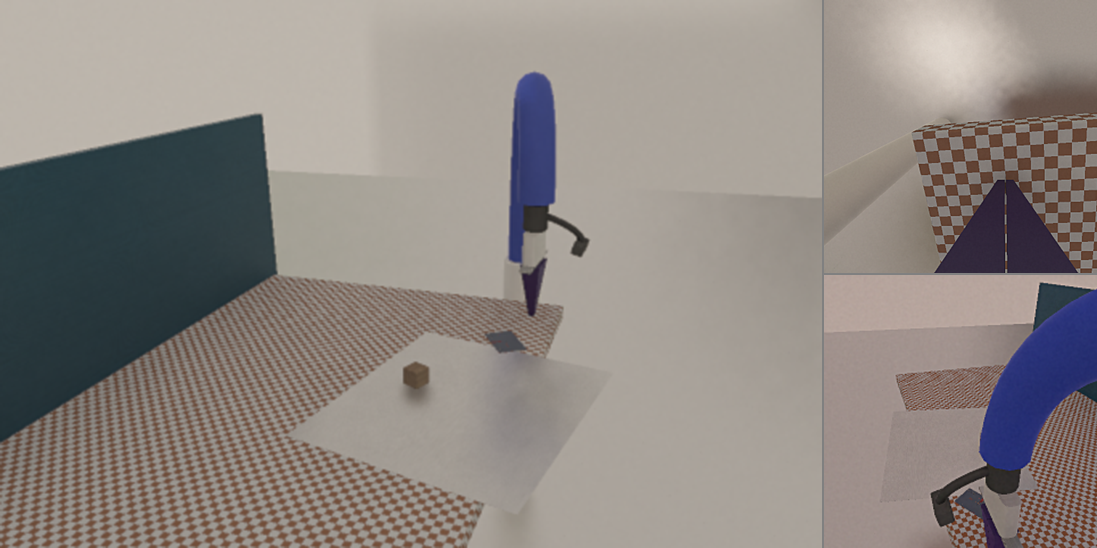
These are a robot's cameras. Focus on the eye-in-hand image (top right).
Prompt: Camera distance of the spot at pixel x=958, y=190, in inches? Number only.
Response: 6.6

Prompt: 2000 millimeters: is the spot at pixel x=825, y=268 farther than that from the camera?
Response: no

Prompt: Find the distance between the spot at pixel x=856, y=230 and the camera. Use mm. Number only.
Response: 1146

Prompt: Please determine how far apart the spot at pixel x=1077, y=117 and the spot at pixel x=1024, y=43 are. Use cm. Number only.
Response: 64.0

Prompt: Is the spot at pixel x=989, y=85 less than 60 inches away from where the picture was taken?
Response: yes

